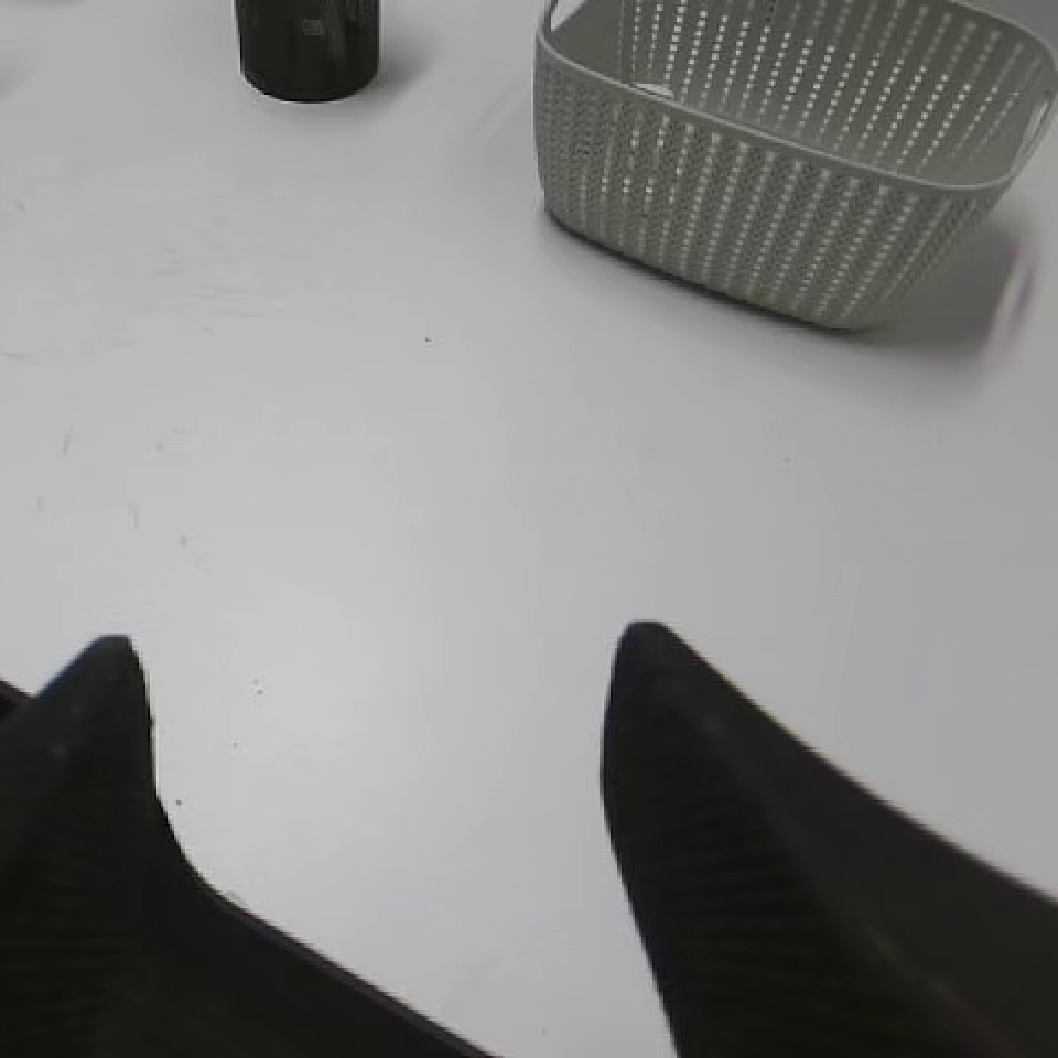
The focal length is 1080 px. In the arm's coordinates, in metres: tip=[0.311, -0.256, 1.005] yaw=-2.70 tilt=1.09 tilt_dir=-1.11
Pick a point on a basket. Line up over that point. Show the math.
Basket: at (787, 177)
Where the gripper would land: below the picture
Offset right in the picture: about 0.160 m
Offset up in the picture: about 0.301 m
Picture right, in the arm's axes = (cos(yaw), sin(yaw)) = (cos(-2.70), sin(-2.70)) = (-0.904, -0.427)
Picture up, in the arm's axes = (-sin(yaw), cos(yaw)) = (0.427, -0.904)
Move = offset right * picture right + offset up * picture up = 0.160 * (-0.904, -0.427) + 0.301 * (0.427, -0.904) = (-0.016, -0.340) m
New position = tip + move = (0.311, -0.256) + (-0.016, -0.340) = (0.295, -0.596) m
Distance to move = sqrt((-0.016)^2 + (-0.340)^2) = 0.340 m
Lined up already (within 0.02 m)? 0.340 >= 0.02, so no
